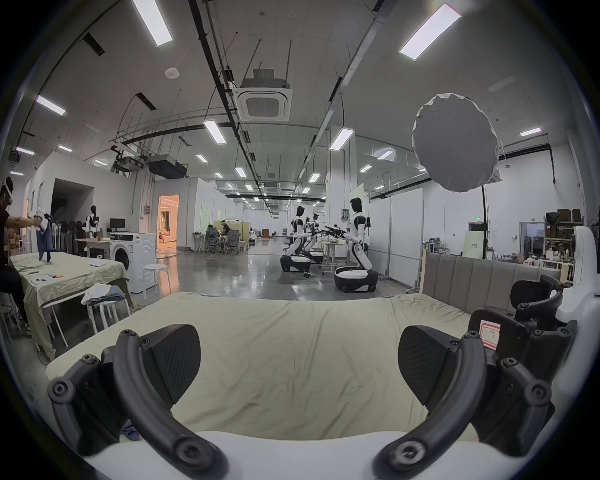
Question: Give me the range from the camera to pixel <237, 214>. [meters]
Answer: approx. 8.446 meters

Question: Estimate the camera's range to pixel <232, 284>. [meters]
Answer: approx. 3.136 meters

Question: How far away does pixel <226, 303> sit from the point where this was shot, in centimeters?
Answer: approx. 102.5 centimeters

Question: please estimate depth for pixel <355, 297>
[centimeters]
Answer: approx. 259.6 centimeters

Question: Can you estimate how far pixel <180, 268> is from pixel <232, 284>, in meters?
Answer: approx. 1.989 meters

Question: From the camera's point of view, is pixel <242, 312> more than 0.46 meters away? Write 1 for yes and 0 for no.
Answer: 1

